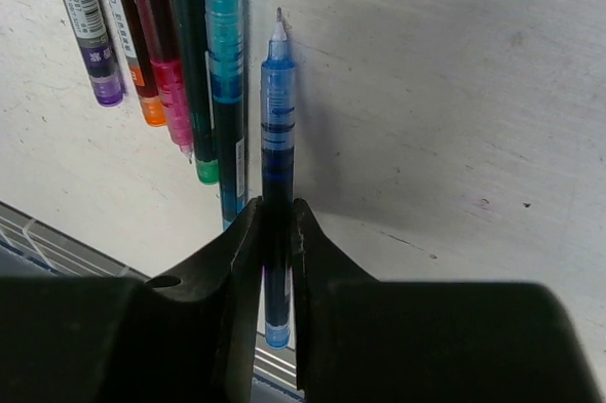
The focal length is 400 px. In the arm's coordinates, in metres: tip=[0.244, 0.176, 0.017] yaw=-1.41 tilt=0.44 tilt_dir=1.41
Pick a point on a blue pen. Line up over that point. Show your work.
Blue pen: at (278, 69)
Going straight down, the gripper lands at: (286, 196)
Error right in the image ~ 0.004 m
Error up in the image ~ 0.059 m
Image right, in the arm's axes = (cos(yaw), sin(yaw)) = (cos(-1.41), sin(-1.41)) = (0.160, -0.987)
Image up, in the arm's axes = (-sin(yaw), cos(yaw)) = (0.987, 0.160)
Move = error right * image right + error up * image up = 0.004 * (0.160, -0.987) + 0.059 * (0.987, 0.160) = (0.059, 0.005) m
New position = tip + move = (0.244, 0.176) + (0.059, 0.005) = (0.303, 0.181) m
Length of the move = sqrt(0.059**2 + 0.005**2) = 0.059 m
Lined up to begin with (within 0.02 m)? 0.059 >= 0.02, so no
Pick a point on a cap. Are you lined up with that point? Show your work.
Cap: at (150, 105)
Going straight down, the gripper lands at: (286, 196)
Error right in the image ~ -0.045 m
Error up in the image ~ 0.035 m
Image right, in the arm's axes = (cos(yaw), sin(yaw)) = (cos(-1.41), sin(-1.41)) = (0.160, -0.987)
Image up, in the arm's axes = (-sin(yaw), cos(yaw)) = (0.987, 0.160)
Move = error right * image right + error up * image up = -0.045 * (0.160, -0.987) + 0.035 * (0.987, 0.160) = (0.027, 0.050) m
New position = tip + move = (0.244, 0.176) + (0.027, 0.050) = (0.271, 0.226) m
Length of the move = sqrt(0.027**2 + 0.050**2) = 0.057 m
Lined up (within 0.02 m)? 0.057 >= 0.02, so no
